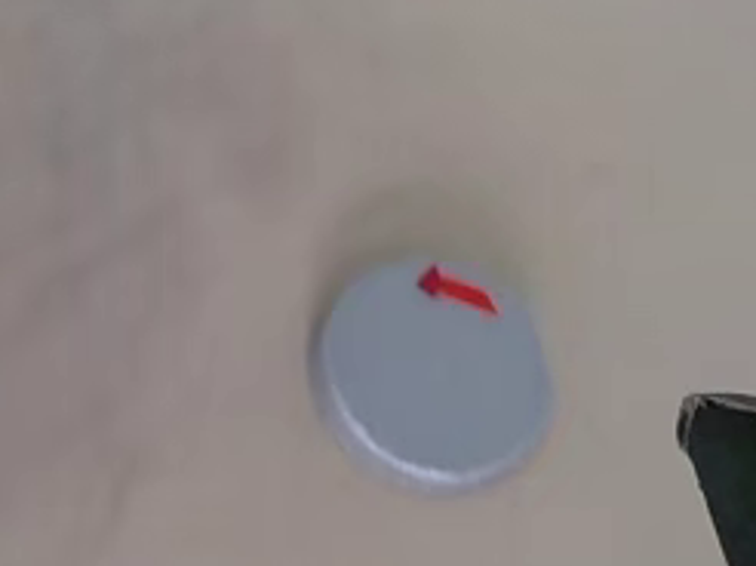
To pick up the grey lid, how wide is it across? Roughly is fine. 53 millimeters.
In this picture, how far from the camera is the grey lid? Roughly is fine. 271 millimeters.
